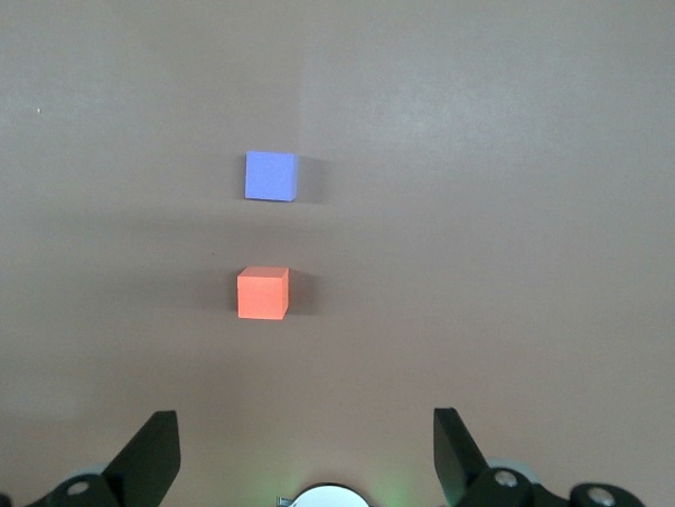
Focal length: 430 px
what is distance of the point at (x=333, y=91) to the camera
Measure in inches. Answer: 23.3
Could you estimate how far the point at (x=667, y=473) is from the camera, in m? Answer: 0.696
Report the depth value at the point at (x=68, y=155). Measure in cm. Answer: 62.5
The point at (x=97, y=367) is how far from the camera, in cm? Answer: 69.8
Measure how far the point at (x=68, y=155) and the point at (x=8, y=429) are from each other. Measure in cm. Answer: 49.0
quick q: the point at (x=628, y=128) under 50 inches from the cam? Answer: Yes.
